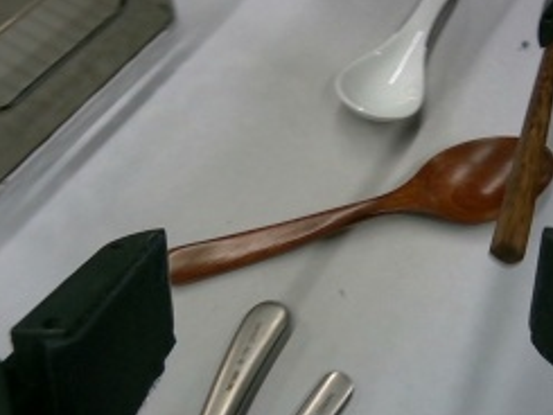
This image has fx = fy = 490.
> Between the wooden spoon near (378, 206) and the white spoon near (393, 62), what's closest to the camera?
the wooden spoon
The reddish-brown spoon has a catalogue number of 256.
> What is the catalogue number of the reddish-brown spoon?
256
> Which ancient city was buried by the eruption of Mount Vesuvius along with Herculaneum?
Pompeii was buried by the eruption in 79 AD.
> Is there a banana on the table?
No, there is no banana in view.
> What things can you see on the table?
Wooden spoon, white spoon, two metal handles, wooden stick or handle, grey tray or rack
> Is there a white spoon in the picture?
Yes, there is a white spoon near the top.
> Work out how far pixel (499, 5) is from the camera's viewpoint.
around 28.8 cm
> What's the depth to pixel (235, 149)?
around 24.3 cm
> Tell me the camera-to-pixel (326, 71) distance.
around 26.6 cm
